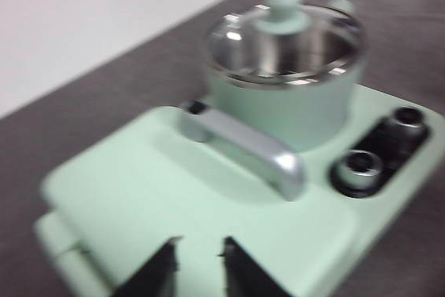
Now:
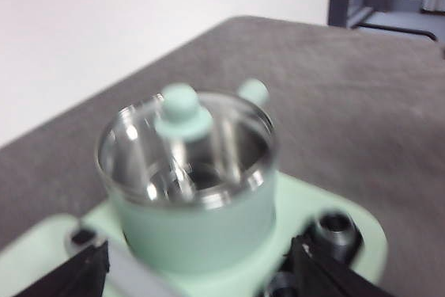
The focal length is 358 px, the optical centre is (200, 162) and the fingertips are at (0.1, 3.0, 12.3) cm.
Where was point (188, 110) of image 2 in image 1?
[290, 8]
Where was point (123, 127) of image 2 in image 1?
[224, 31]
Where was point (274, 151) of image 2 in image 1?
[361, 50]
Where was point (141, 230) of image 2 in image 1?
[240, 107]
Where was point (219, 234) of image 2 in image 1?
[303, 111]
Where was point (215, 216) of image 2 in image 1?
[302, 93]
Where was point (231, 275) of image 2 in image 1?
[309, 152]
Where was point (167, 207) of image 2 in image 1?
[263, 85]
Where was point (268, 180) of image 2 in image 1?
[351, 71]
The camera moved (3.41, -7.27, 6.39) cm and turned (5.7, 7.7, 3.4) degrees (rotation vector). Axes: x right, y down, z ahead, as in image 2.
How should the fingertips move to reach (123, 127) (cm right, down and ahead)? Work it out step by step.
In image 1: (224, 31)
Lens distortion: small
With the camera's turn undone = (224, 31) rotated by (-5.7, -7.7, -3.4) degrees = (169, 70)
Parallax in y = 70 - 127 = -57 px
Pixels from centre = 70 - 162 = -92 px
Depth = (focal length * move down - pixels from centre * move ahead) / parallax = (358 * (-7.27) - (-92) * 6.39) / (-57) = (-2602.66 - (-587.88)) / (-57) = -2014.78 / (-57) = 35.3 cm
Right of the camera = (x - centre x) * depth / focal length = (123 - 200) * 35.3 / 358 = -7.6 cm
Down from the camera = (y - centre y) * depth / focal length = (127 - 162) * 35.3 / 358 = -3.5 cm
Offset = (right, down, depth) - fingertips = (-7.6, -3.5, 35.3) - (0.1, 3.0, 12.3) = (-7.7, -6.5, 23.0) cm
Between the fingers? no
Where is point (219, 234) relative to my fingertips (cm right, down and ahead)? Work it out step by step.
In image 1: (303, 111)
Lens distortion: small
With the camera's turn undone = (303, 111) rotated by (-5.7, -7.7, -3.4) degrees = (250, 144)
Parallax in y = 144 - 234 = -90 px
Pixels from centre = 144 - 162 = -18 px
Depth = (focal length * move down - pixels from centre * move ahead) / parallax = (358 * (-7.27) - (-18) * 6.39) / (-90) = (-2602.66 - (-115.02)) / (-90) = -2487.64 / (-90) = 27.6 cm
Right of the camera = (x - centre x) * depth / focal length = (219 - 200) * 27.6 / 358 = 1.5 cm
Down from the camera = (y - centre y) * depth / focal length = (234 - 162) * 27.6 / 358 = 5.6 cm
Offset = (right, down, depth) - fingertips = (1.5, 5.6, 27.6) - (0.1, 3.0, 12.3) = (1.4, 2.6, 15.3) cm
Between the fingers? no
